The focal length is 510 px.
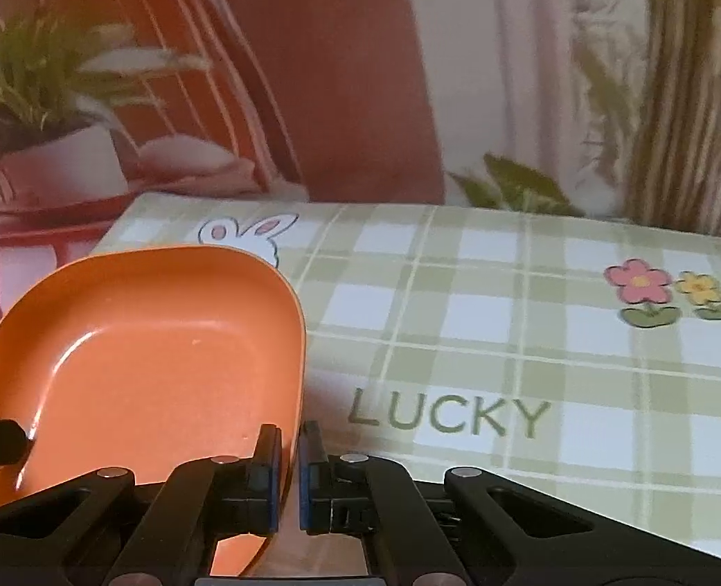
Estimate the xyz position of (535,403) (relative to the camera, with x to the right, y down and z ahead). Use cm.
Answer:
(8.5, 5.1, 23.8)

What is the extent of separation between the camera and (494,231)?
33.3cm

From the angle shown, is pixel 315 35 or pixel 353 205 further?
pixel 353 205

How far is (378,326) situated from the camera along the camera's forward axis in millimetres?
288

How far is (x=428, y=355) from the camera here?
268 millimetres

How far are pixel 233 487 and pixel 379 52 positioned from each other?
29.3cm

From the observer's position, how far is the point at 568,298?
0.921 ft

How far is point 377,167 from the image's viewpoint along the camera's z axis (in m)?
0.392

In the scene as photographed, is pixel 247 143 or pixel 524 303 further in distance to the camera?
pixel 247 143

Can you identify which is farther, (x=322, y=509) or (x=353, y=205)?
(x=353, y=205)

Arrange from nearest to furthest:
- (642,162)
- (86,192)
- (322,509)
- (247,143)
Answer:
(322,509), (642,162), (247,143), (86,192)

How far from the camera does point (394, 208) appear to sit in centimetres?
37.4

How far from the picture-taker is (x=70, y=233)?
1.649 feet

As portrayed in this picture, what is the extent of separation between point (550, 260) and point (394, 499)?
255mm

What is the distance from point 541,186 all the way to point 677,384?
0.191 metres

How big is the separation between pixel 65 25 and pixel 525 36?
0.314m

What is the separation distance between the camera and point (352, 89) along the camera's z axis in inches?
13.35

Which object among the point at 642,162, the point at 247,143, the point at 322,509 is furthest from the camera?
the point at 247,143

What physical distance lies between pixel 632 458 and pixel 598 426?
2.3cm

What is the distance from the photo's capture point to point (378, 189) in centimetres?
41.1

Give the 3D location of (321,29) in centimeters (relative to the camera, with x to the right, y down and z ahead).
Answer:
(-2.0, -16.7, 30.3)

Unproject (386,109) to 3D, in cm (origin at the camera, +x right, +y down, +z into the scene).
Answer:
(2.1, -12.7, 34.8)

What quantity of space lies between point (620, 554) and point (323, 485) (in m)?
0.058
